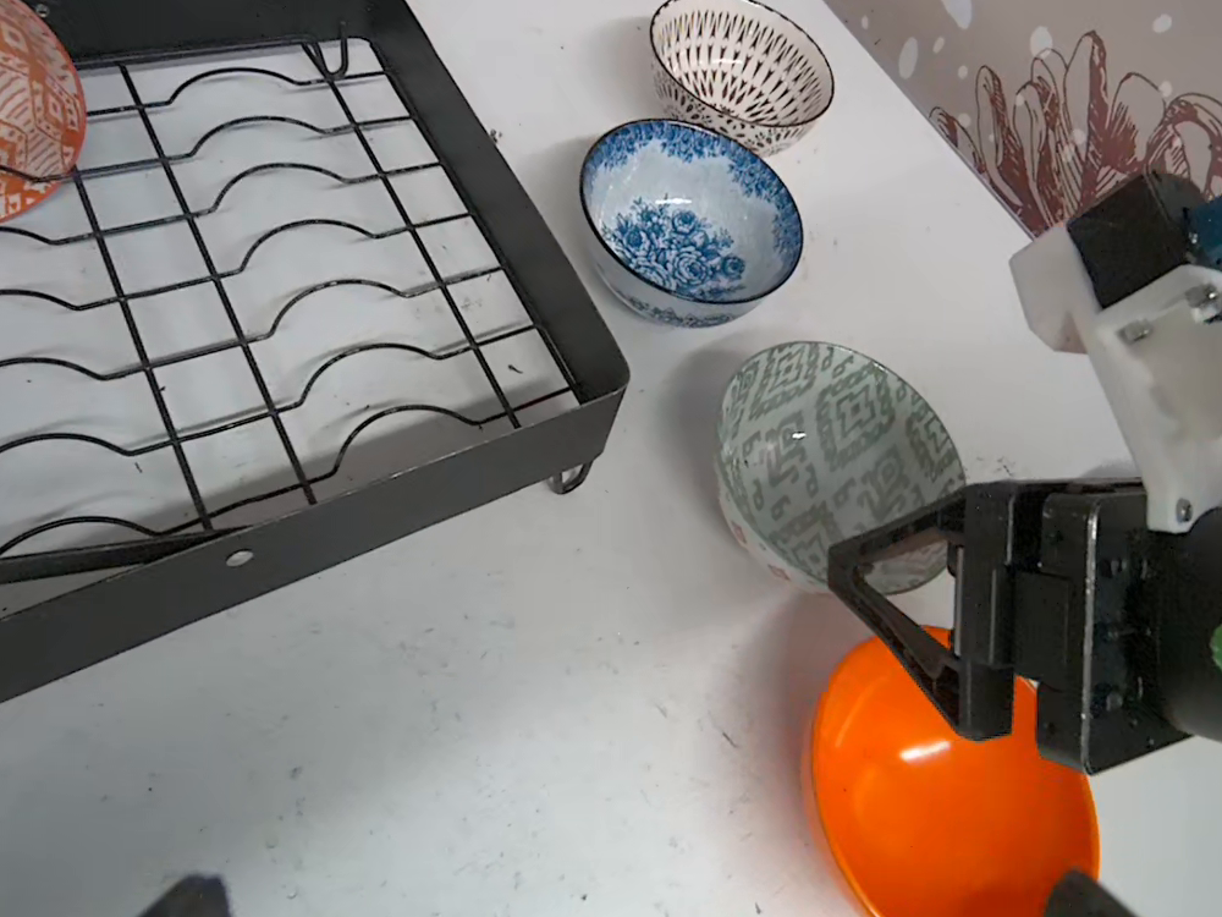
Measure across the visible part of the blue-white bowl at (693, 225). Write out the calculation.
Real size: about 10.9 cm
Opposite edges: (591, 237), (794, 203)
Size in the image = sqrt((794 - 591)^2 + (237 - 203)^2) = 206 px
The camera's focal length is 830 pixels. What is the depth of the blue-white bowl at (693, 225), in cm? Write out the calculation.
Distance = focal length * real size / size in the image = 830 * 10.9 / 206 = 43.9 cm
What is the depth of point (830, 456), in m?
0.411
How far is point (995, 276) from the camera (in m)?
0.540
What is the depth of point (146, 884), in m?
0.270
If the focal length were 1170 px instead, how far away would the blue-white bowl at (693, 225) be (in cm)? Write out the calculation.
Distance = focal length * real size / size in the image = 1170 * 10.9 / 206 = 61.9 cm
